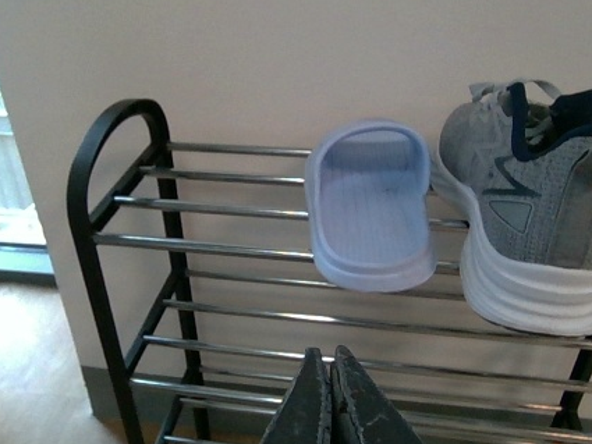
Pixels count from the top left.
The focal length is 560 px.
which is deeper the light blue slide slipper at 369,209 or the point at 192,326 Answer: The point at 192,326 is further away.
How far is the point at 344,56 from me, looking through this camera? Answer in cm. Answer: Close to 53.5 centimetres.
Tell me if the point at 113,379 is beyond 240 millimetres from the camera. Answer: Yes.
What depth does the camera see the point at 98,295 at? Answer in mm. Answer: Roughly 470 millimetres.
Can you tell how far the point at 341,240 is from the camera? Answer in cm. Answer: It's roughly 38.7 centimetres from the lens.
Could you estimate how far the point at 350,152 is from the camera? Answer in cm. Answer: About 48.1 centimetres.
